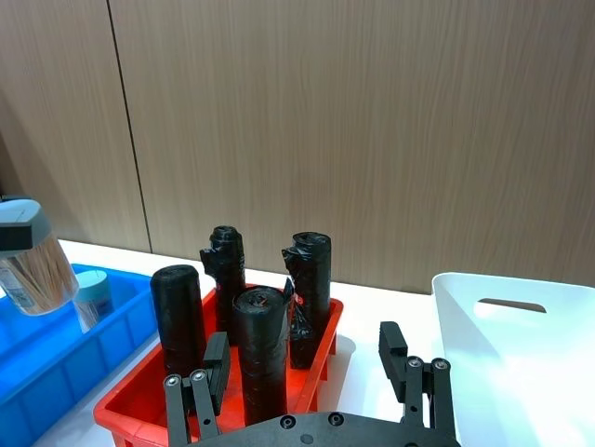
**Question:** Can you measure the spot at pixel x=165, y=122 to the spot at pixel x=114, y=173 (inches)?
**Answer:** 6.6 in or so.

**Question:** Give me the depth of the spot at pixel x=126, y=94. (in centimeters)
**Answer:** Looks like 65.1 cm.

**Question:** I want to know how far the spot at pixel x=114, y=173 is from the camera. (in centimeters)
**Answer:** Depth: 72.1 cm.

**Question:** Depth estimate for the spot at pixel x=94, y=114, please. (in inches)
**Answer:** That's 27.0 in.

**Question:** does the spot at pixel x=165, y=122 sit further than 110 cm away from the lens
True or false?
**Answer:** False.

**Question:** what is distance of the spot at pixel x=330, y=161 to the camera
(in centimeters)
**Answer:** 58.0 cm or so.

